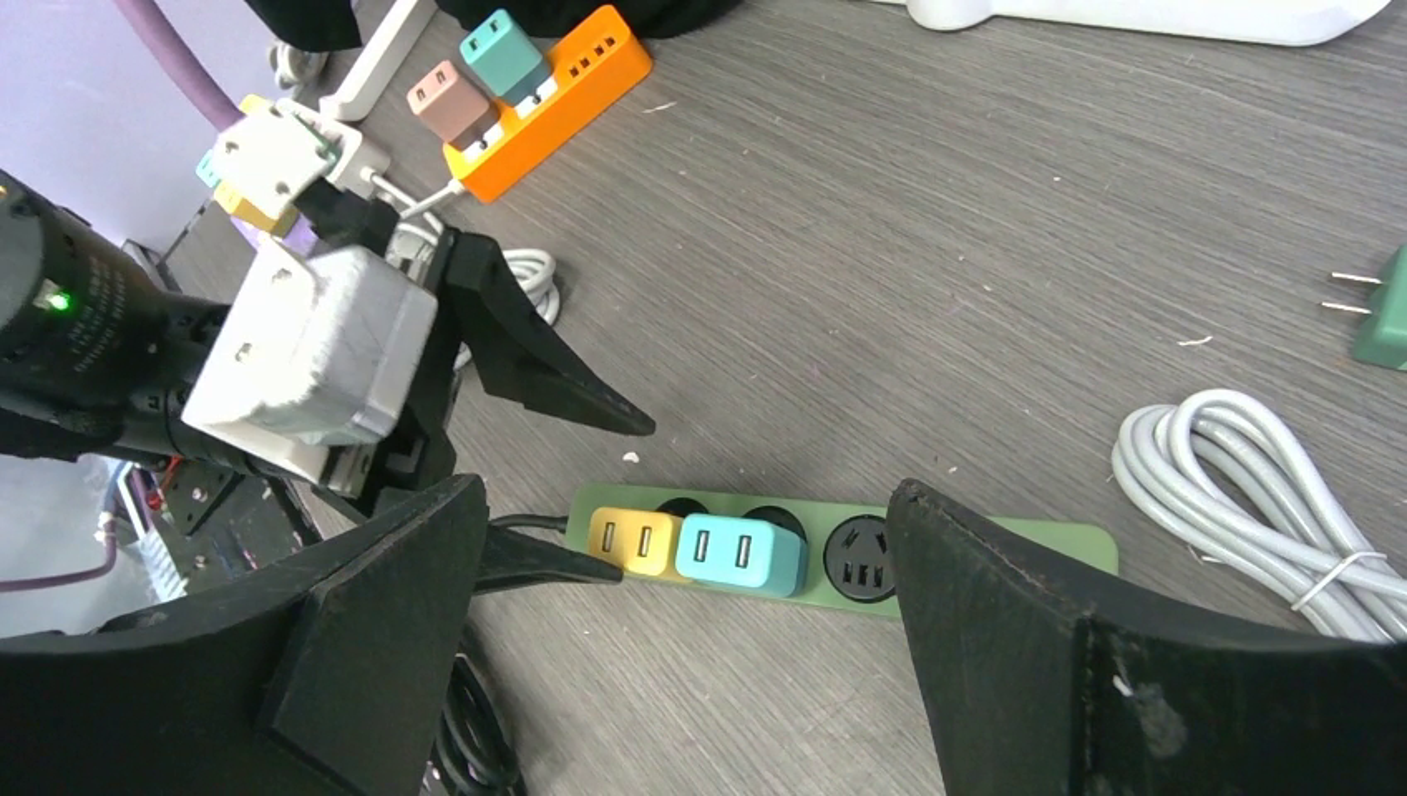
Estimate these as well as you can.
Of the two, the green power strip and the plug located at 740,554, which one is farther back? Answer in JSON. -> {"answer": "green power strip"}
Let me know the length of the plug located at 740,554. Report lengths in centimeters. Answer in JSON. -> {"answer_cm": 5.1}
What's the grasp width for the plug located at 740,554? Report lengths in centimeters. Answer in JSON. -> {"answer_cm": 2.6}
